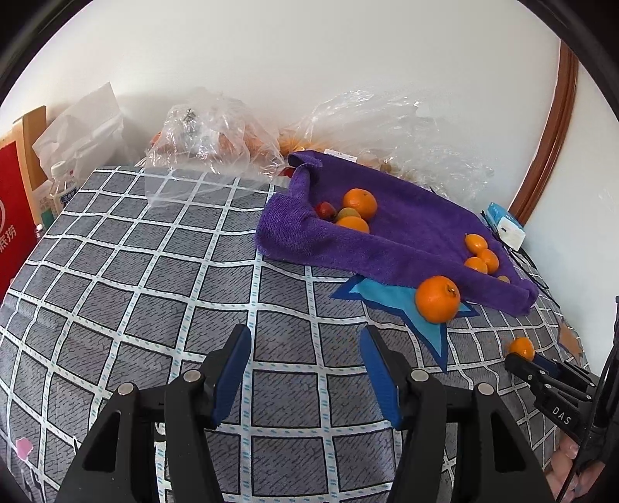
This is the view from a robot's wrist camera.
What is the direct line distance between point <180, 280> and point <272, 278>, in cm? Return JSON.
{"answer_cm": 6.7}

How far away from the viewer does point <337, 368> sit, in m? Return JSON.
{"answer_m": 0.138}

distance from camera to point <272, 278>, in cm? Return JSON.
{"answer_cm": 17.2}

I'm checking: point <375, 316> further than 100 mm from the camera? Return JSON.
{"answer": true}

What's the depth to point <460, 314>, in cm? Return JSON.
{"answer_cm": 20.6}

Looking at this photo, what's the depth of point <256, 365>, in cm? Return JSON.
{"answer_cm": 12.6}

